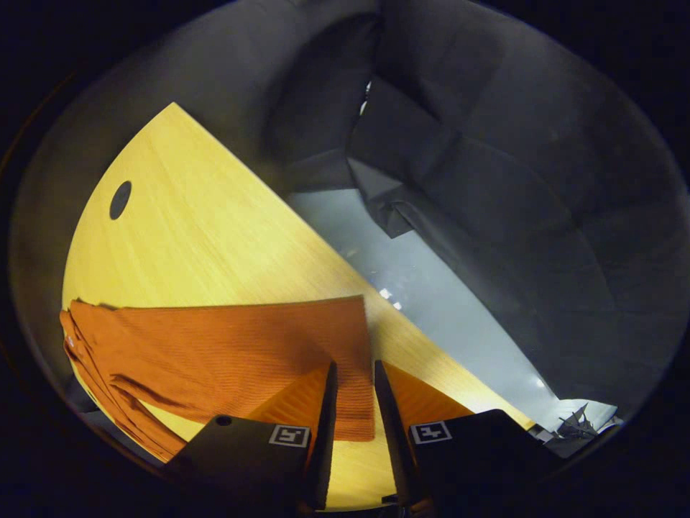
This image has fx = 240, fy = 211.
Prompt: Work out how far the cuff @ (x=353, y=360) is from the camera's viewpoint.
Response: 13.9cm

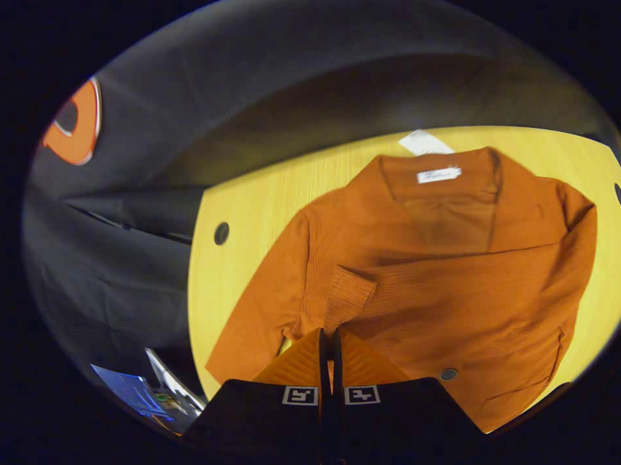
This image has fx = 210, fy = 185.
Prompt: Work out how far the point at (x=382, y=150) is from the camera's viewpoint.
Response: 28.9cm

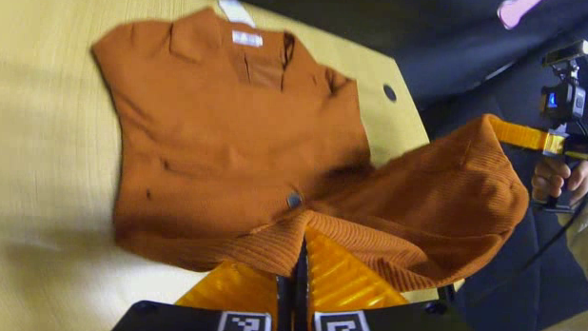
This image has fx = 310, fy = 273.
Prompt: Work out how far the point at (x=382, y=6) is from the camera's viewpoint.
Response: 45.9cm

